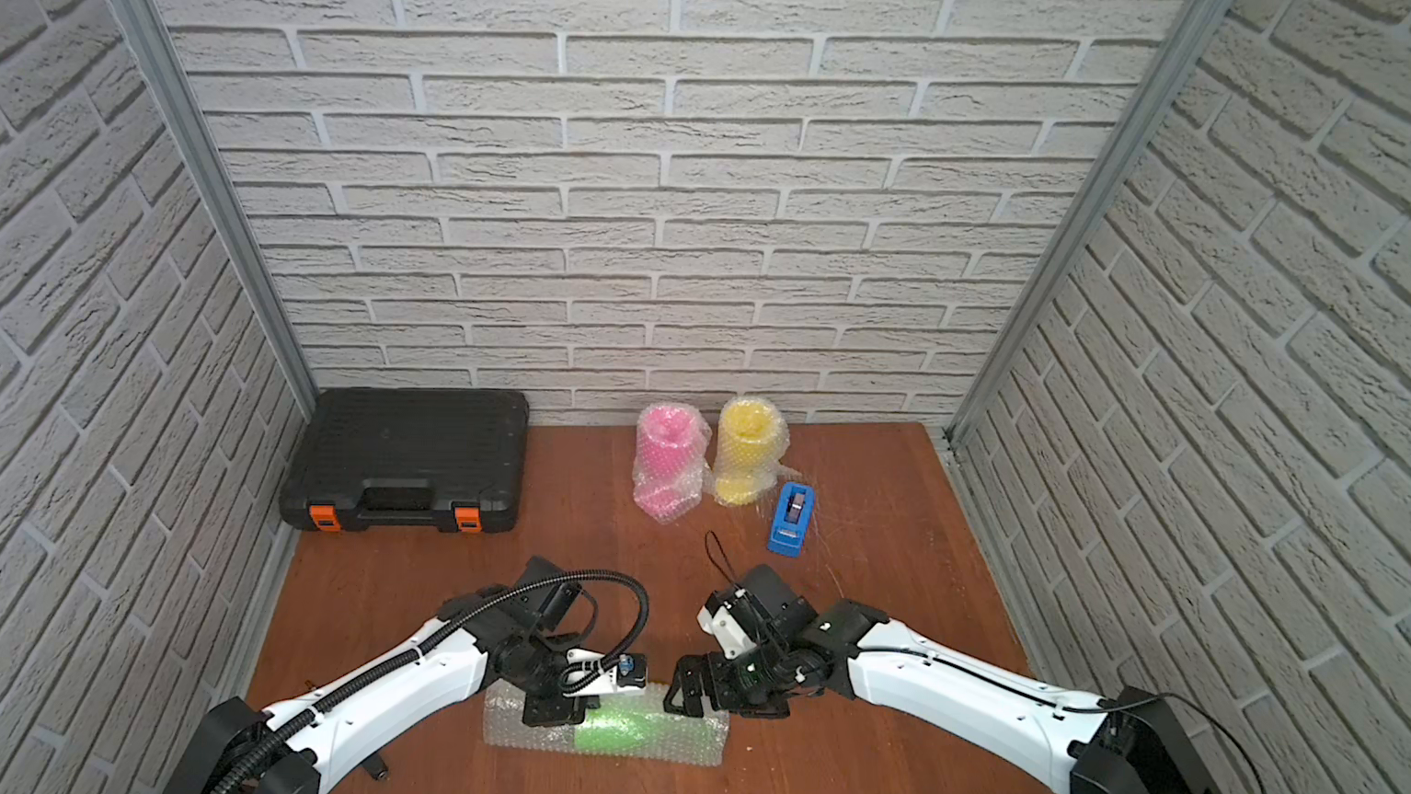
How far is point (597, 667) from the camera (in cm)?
69.9
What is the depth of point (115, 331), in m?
0.73
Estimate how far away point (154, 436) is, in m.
0.81
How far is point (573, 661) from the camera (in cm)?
74.3
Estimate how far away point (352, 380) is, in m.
1.19
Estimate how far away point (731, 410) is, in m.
1.03
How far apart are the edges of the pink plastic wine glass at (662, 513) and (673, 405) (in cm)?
17.7
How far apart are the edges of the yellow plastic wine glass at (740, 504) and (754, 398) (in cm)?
18.5
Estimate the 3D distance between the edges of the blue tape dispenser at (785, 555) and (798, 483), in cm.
12.0
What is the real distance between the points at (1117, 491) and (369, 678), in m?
0.94
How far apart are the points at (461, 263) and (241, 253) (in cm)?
31.1
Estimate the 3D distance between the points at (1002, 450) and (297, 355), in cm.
120.7
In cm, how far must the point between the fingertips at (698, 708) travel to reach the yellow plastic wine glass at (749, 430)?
44.9
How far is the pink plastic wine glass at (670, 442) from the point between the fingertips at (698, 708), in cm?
37.6
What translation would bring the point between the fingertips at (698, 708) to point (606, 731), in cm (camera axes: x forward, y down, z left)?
-0.9, 2.5, 11.3
